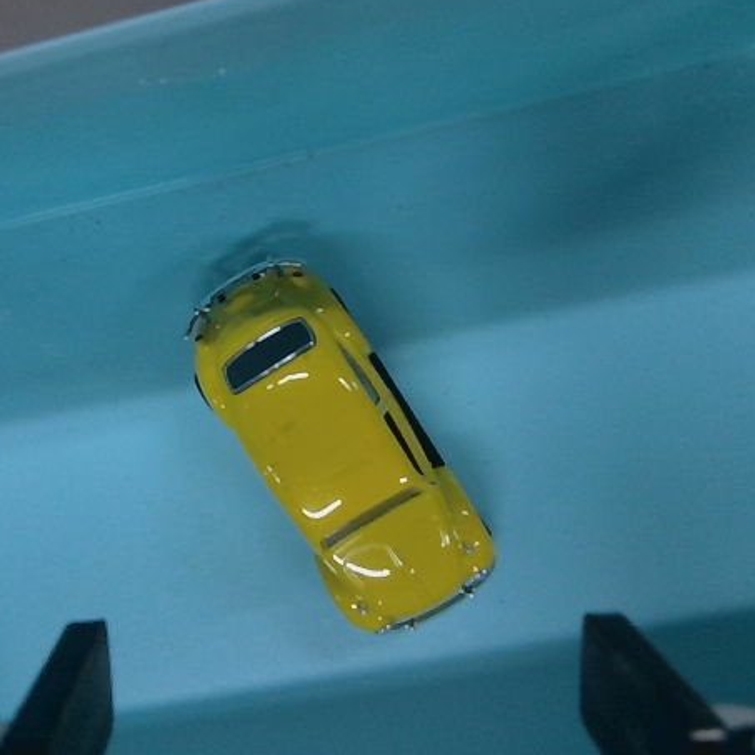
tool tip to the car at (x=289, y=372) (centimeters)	6.8
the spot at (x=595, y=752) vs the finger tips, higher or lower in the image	lower
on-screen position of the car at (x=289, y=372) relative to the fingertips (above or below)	above
